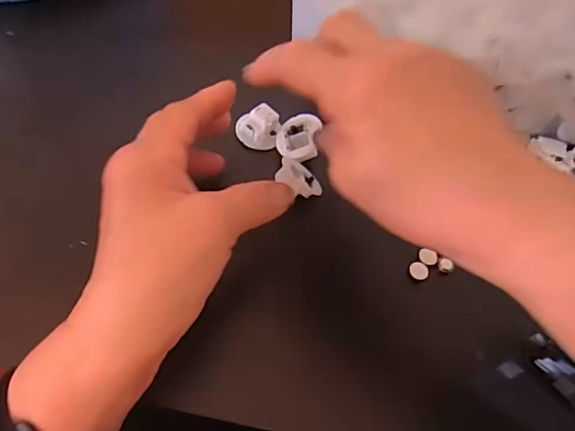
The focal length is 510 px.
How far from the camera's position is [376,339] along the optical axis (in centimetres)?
37.4

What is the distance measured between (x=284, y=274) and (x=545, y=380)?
0.632ft

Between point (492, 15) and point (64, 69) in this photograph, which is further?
point (64, 69)

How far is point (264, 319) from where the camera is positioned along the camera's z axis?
0.38m

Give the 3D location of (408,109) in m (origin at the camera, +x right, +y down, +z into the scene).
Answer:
(0.047, -0.041, 0.203)

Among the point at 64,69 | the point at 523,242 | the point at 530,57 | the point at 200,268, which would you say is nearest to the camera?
the point at 523,242

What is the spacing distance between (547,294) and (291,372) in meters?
0.21

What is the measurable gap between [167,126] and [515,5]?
10.75 inches

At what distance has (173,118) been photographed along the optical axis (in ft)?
0.82

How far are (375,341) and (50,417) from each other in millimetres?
236

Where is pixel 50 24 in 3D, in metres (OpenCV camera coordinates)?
(-0.213, -0.172, 0.442)

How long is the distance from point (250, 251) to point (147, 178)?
17.1 centimetres

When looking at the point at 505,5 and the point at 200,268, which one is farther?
the point at 505,5

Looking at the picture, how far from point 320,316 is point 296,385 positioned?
0.176 ft

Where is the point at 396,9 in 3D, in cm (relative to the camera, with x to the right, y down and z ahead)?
(8.1, -15.5, 39.3)

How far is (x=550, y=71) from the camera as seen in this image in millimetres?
337

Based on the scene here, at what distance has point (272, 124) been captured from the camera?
0.35m

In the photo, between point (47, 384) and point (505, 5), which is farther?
point (505, 5)

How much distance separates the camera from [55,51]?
45.7cm

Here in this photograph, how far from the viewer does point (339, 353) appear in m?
0.37

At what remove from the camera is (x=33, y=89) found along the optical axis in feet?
1.46

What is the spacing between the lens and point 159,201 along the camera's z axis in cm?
21.8

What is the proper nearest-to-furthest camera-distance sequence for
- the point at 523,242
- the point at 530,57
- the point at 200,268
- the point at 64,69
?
the point at 523,242, the point at 200,268, the point at 530,57, the point at 64,69
